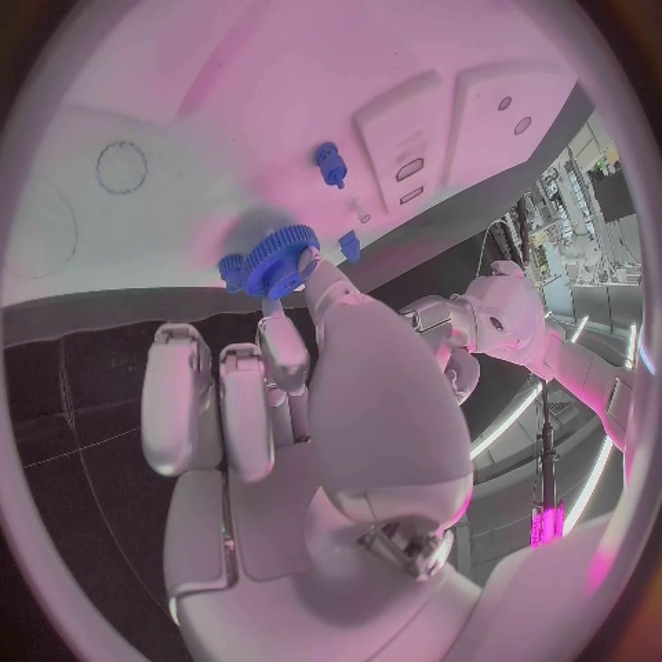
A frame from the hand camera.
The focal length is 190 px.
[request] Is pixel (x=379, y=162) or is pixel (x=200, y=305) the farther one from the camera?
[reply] pixel (x=200, y=305)
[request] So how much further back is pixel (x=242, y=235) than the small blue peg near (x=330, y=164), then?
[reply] around 3.9cm
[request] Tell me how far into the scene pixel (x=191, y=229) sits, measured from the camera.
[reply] around 9.3cm
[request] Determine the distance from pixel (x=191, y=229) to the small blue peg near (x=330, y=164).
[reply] around 9.0cm
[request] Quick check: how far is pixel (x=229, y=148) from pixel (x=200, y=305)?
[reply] around 16.9cm
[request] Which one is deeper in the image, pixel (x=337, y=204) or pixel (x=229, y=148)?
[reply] pixel (x=337, y=204)
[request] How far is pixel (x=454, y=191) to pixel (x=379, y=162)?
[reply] around 15.0cm
